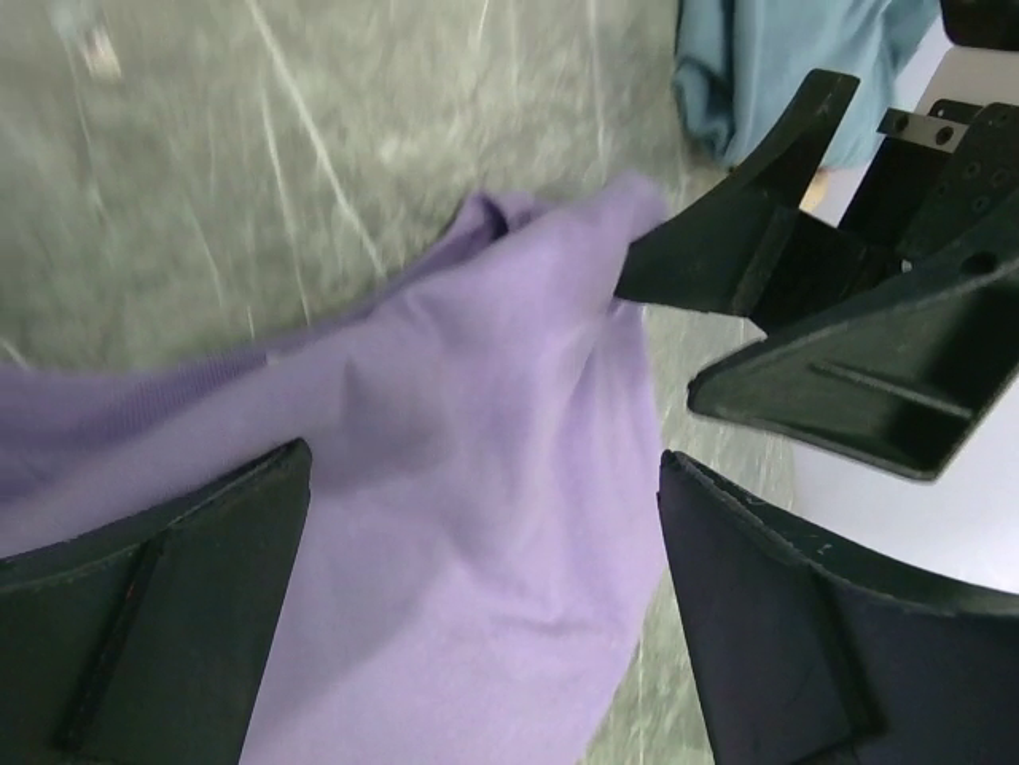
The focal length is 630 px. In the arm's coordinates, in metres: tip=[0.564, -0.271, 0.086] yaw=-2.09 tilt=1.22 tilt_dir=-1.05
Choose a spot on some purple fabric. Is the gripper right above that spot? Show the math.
Purple fabric: at (480, 566)
Going straight down, the gripper lands at: (366, 454)
Gap right in the picture ≈ 0.054 m
Gap up in the picture ≈ -0.040 m
Picture right, in the arm's axes = (cos(yaw), sin(yaw)) = (cos(-2.09), sin(-2.09)) = (-0.496, -0.868)
Picture up, in the arm's axes = (-sin(yaw), cos(yaw)) = (0.868, -0.496)
Move = gap right * picture right + gap up * picture up = 0.054 * (-0.496, -0.868) + (-0.040) * (0.868, -0.496) = (-0.062, -0.027) m
Goal = tip + move = (0.564, -0.271) + (-0.062, -0.027) = (0.502, -0.298) m
Length of the move = sqrt((-0.062)^2 + (-0.027)^2) = 0.068 m
Lined up (within 0.02 m)? 0.068 >= 0.02, so no
